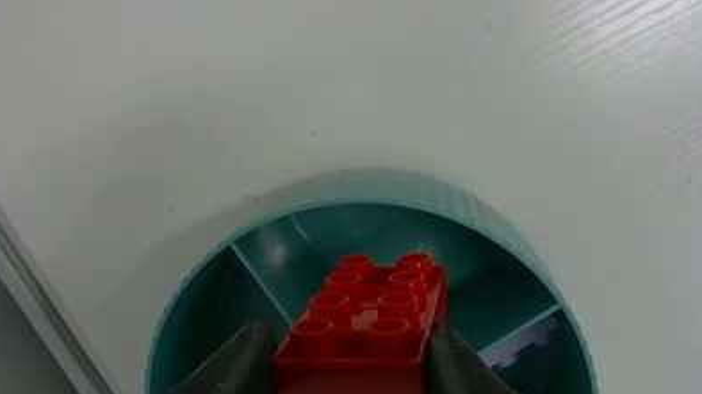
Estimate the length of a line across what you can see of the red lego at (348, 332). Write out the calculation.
True span ≈ 2.8 cm
Edges: (291, 332), (428, 332)
Span in the image = 428 - 291 = 137 px
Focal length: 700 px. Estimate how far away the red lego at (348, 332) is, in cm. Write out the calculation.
Depth = focal length · true span / span in the image = 700 · 2.8 / 137 = 14.3 cm
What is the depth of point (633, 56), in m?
0.280
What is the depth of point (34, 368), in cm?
40.1
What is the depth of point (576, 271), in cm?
30.5
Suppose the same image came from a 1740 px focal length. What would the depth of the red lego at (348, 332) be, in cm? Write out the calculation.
Depth = focal length · true span / span in the image = 1740 · 2.8 / 137 = 35.6 cm
